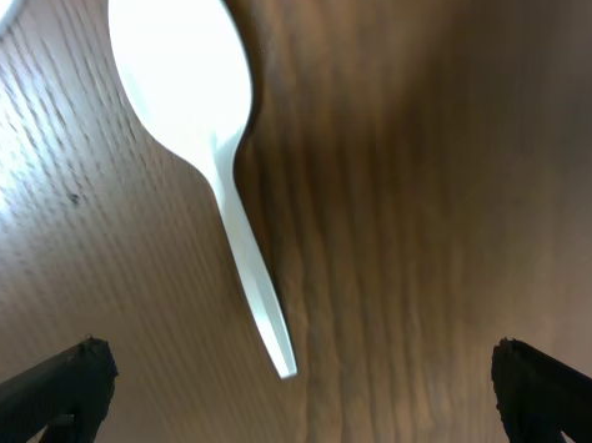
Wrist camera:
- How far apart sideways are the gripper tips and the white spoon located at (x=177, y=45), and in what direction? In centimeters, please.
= 3.7 left
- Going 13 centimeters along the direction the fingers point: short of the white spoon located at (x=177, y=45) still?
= no
